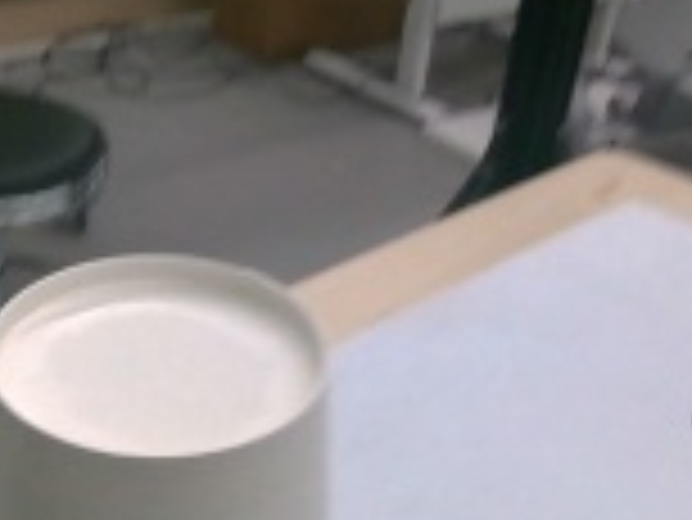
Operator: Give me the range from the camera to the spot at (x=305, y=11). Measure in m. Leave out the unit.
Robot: 2.686
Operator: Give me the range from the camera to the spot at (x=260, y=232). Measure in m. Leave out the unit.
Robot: 1.916
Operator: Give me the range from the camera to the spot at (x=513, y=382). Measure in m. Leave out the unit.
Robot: 0.500
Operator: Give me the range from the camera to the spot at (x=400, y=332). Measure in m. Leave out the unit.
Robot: 0.524
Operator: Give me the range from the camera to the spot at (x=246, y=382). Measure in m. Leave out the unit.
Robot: 0.147
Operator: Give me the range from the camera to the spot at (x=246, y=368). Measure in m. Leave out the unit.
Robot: 0.150
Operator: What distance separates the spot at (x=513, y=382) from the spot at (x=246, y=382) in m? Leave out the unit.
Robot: 0.368
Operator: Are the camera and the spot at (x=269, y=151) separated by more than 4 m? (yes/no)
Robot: no
